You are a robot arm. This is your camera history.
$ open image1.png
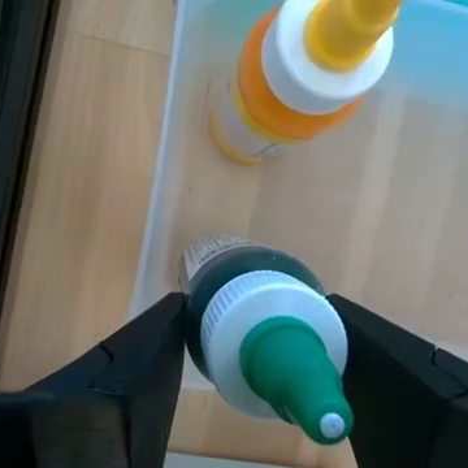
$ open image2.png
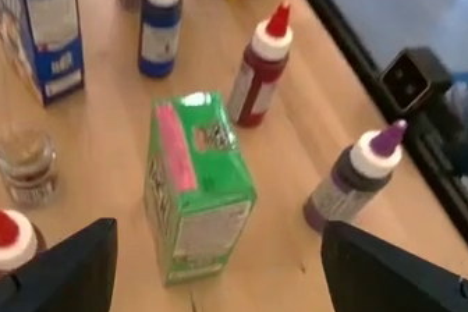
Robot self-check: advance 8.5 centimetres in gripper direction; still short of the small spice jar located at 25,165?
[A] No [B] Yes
B
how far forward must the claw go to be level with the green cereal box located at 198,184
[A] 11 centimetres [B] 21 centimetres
A
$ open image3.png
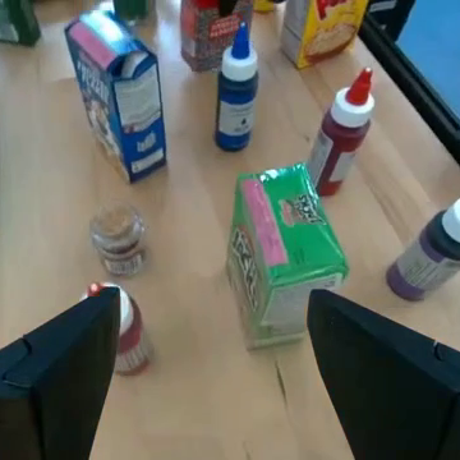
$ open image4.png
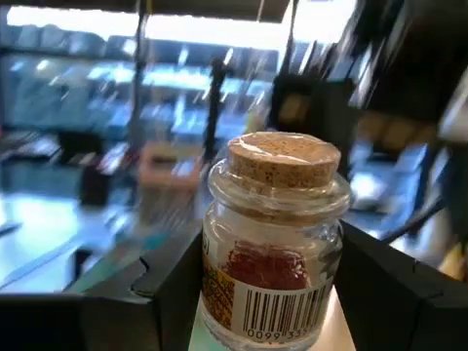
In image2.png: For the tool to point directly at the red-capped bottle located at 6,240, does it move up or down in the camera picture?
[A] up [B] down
B
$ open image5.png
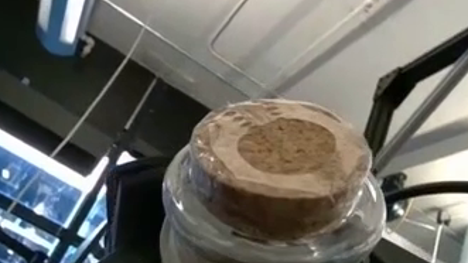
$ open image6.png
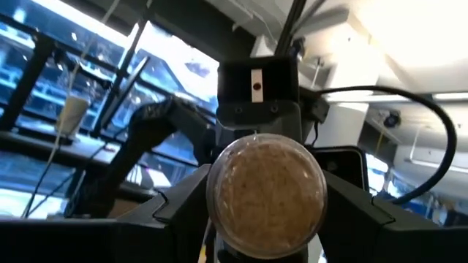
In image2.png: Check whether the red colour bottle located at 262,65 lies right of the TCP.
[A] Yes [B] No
A
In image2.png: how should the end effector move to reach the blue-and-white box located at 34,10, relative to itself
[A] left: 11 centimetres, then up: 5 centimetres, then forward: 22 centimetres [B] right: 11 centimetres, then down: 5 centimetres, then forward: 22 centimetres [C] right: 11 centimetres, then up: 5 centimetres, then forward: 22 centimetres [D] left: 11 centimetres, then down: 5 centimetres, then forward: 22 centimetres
A
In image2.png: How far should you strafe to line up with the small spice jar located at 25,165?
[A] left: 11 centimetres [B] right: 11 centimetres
A
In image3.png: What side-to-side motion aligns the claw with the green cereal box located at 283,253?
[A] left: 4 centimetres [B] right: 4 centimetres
B
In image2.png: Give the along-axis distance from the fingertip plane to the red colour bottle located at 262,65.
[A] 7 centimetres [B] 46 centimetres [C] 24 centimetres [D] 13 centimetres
C
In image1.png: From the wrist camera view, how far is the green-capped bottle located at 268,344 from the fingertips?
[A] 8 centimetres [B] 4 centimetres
B
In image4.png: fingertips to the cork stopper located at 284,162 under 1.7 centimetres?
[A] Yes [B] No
B
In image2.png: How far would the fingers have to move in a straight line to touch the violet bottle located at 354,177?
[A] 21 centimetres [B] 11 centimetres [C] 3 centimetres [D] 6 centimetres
A
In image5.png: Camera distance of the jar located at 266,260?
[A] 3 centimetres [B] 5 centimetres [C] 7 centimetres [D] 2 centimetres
C
